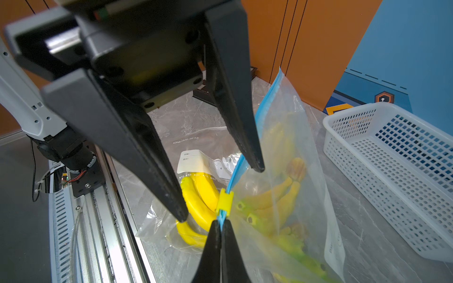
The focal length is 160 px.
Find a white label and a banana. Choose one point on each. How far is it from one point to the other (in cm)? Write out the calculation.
White label: pixel (195, 161), depth ≈ 36.7 cm
Banana: pixel (203, 183), depth ≈ 32.6 cm
Gap in the image plane ≈ 4.2 cm
Depth gap = 36.7 - 32.6 = 4.1 cm
Distance = √(gap in the image plane² + depth gap²) = √(4.2² + 4.1²) = 5.9 cm
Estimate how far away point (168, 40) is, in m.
0.073
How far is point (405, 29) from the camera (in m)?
0.398
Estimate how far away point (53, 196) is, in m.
0.407
